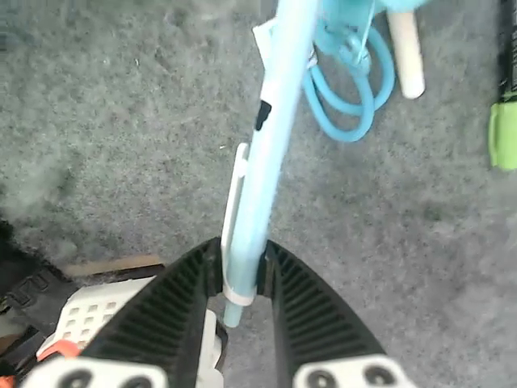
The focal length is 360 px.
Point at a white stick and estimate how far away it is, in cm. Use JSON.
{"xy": [404, 48], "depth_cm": 19.3}
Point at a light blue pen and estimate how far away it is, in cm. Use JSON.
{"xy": [279, 106], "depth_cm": 10.9}
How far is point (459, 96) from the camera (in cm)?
21.1
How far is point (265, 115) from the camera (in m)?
0.111
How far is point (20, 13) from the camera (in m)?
0.185
